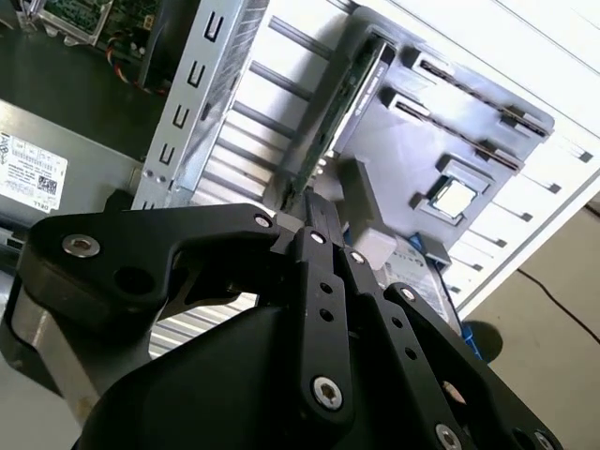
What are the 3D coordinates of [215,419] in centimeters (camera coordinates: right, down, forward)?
(-1.3, 3.0, 5.6)

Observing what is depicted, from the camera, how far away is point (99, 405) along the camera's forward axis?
53 mm

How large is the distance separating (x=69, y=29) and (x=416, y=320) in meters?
0.33

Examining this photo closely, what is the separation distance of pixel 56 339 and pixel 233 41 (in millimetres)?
157

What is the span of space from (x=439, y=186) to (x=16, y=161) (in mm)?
349

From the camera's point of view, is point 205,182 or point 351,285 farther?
point 205,182

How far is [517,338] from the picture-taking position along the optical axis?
1.67 m

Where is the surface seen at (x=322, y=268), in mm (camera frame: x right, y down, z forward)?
(7, 13, 106)

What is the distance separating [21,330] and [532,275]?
1.72 metres

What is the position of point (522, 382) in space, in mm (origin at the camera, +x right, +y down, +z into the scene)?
(1113, 786, 1826)

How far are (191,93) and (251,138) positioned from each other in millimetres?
189

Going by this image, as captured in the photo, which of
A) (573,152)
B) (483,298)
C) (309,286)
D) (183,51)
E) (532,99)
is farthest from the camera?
(483,298)

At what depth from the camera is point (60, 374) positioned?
66 millimetres

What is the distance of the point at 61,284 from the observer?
0.209 feet

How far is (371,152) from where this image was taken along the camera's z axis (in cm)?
36.0

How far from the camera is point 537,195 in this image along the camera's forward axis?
392 millimetres

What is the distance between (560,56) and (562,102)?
0.04 meters

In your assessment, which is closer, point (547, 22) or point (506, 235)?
point (547, 22)

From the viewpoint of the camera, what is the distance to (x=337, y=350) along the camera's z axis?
7.2cm

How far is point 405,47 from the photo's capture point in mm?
312

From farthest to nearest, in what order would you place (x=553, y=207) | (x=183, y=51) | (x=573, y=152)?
(x=553, y=207)
(x=573, y=152)
(x=183, y=51)

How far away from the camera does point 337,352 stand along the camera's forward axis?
7.2 cm

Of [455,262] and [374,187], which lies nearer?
[374,187]
